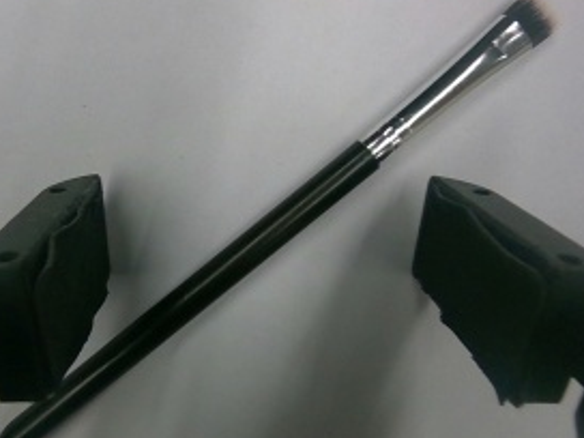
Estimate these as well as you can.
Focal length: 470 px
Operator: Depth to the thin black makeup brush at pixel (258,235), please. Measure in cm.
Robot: 10.1 centimeters
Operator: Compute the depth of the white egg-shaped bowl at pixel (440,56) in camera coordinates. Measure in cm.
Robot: No white egg-shaped bowl visible
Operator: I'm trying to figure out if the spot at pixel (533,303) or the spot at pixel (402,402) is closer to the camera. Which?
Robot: The spot at pixel (533,303)
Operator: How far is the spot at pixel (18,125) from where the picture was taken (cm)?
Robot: 9.6 centimeters
